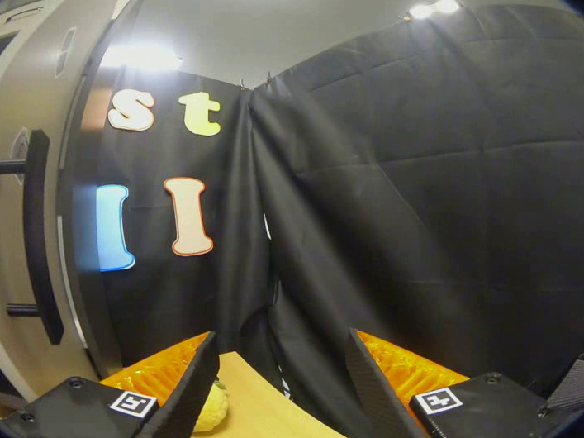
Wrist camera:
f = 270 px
Q: distance camera point (61, 161)
(in millimetres) A rough figure will do.
A: The camera is 235 mm from point (61, 161).
Q: What's the depth to point (270, 254) in millimetres? A rough figure will do.
A: 1100 mm or so.
Q: Nearer to camera: point (273, 145), or point (463, 163)?
A: point (463, 163)
